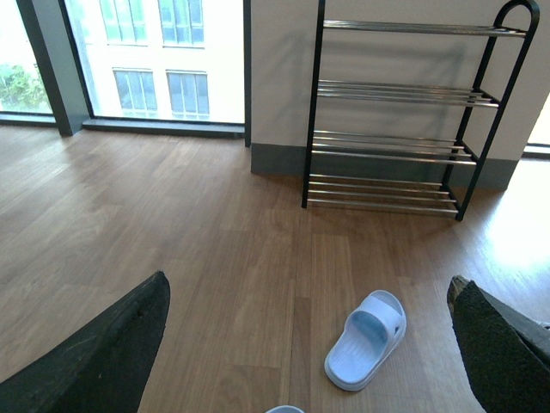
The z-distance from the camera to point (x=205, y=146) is 151.4 centimeters.
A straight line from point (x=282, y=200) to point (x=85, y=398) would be 106.7 centimeters long.
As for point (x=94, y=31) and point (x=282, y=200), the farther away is point (x=94, y=31).
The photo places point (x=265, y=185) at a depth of 121.4 centimeters.
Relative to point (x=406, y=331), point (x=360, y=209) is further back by 37.4 centimeters.
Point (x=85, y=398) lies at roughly 6.4 centimeters from the camera.
